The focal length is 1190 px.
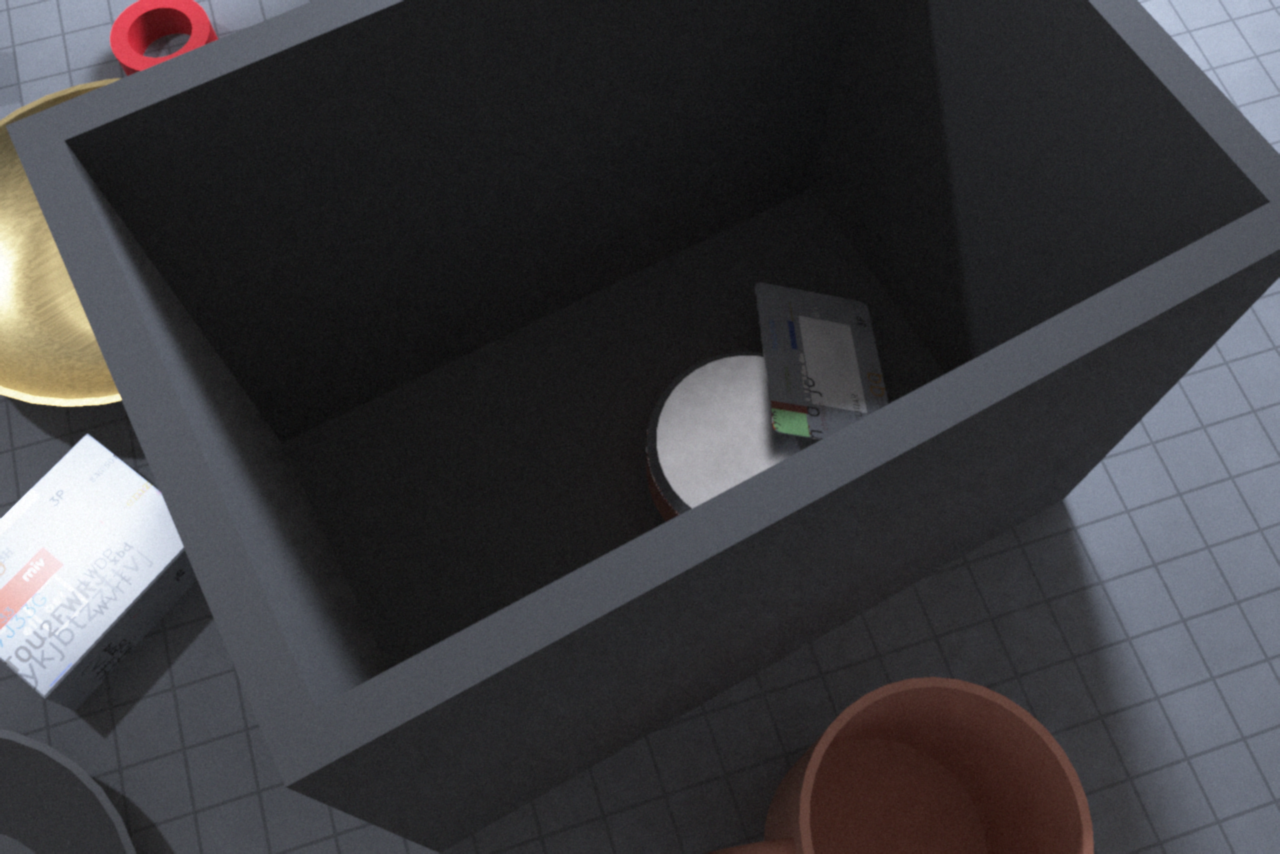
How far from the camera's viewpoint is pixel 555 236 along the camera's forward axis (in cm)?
49.6

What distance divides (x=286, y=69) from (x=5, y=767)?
294mm

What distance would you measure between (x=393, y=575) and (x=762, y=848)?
0.204 m

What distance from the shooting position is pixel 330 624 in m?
0.369

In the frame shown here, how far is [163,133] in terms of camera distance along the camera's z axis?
1.120ft

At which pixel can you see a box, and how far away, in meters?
(85,573), 0.475 meters

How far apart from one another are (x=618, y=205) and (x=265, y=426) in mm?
172

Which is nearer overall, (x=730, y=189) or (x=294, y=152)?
(x=294, y=152)

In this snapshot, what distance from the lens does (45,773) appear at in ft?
1.486

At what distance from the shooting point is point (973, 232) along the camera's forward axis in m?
0.461

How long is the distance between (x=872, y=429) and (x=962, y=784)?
0.233m

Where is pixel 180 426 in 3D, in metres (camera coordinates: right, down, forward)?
(-0.113, 0.000, 0.292)

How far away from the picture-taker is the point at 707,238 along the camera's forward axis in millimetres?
567

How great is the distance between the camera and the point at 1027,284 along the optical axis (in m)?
0.444

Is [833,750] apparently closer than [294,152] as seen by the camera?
No

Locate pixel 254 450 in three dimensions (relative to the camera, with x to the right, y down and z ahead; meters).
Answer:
(-0.130, 0.008, 0.404)

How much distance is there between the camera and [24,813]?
45.8 cm

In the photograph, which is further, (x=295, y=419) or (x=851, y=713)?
(x=295, y=419)
